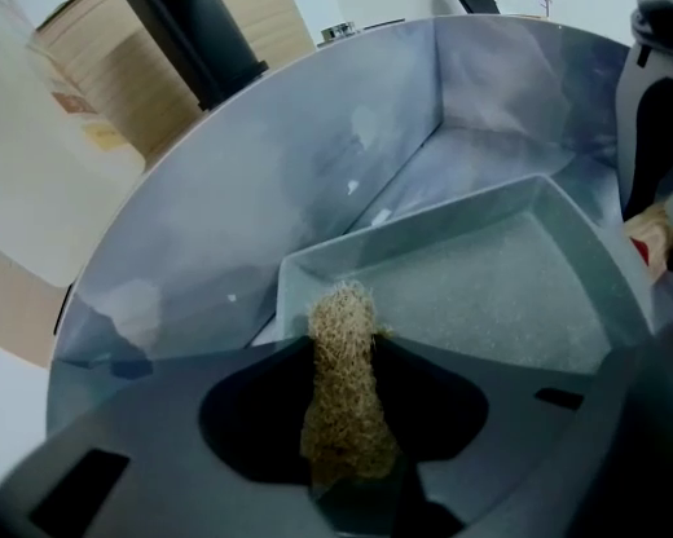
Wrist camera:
In the actual world, pixel (223, 185) is how far from the tan fibre scrubber at (341, 340)? (Unit: cm) Number only. -> 9.7
For this image, determine the depth of the tan fibre scrubber at (341, 340). (Unit: cm) Number only. -> 9.8
Is it the case that pixel (407, 140) is closer to the camera than pixel (439, 296)? Return a boolean. -> False
Pixel (203, 241) — depth? (Unit: cm) Number only. -> 9.0
Between pixel (353, 311) and pixel (407, 303), what's closest to the camera? -> pixel (353, 311)
In terms of distance from the camera, by what margin does pixel (356, 223) exceed pixel (223, 185)? (Unit: cm) Number only. -> 9.3
how far pixel (353, 311) from pixel (356, 223)
(Unit: cm) Number only. -> 9.8
